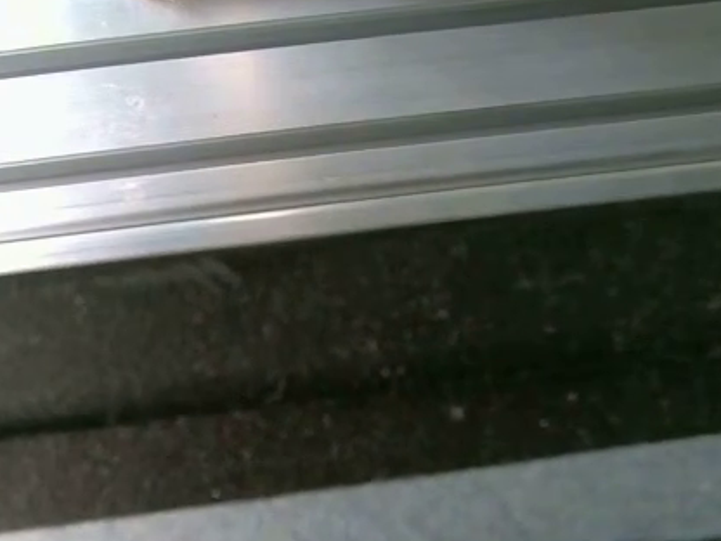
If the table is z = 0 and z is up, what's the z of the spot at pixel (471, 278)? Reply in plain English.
It's 17.5 cm up.
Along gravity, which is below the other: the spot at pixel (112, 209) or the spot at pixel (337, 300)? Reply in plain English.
It's the spot at pixel (112, 209).
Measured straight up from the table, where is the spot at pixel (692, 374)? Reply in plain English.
Its height is 17.3 cm.
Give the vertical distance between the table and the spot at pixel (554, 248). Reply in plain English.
It's 17.5 cm up.
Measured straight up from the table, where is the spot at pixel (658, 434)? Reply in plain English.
It's 17.3 cm up.
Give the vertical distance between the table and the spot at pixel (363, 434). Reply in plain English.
It's 17.3 cm up.
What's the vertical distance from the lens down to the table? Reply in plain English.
It's 20.9 cm up.
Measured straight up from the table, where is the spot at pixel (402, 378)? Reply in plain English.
It's 17.4 cm up.
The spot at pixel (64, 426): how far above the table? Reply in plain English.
Its height is 17.4 cm.
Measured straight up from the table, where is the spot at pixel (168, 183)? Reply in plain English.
It's 0.0 cm up.
